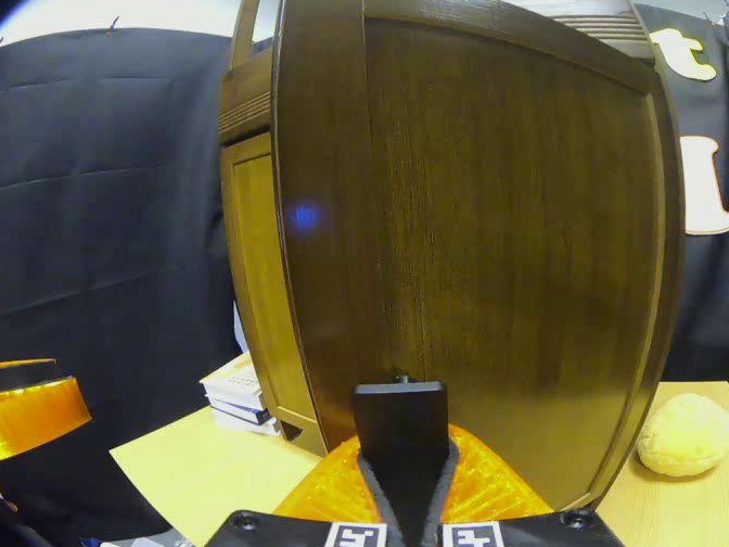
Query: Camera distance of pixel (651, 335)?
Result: 22 centimetres
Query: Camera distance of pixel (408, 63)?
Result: 14 centimetres
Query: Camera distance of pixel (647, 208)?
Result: 19 centimetres
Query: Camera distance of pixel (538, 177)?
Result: 17 centimetres
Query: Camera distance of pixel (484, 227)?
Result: 17 centimetres
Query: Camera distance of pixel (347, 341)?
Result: 15 centimetres
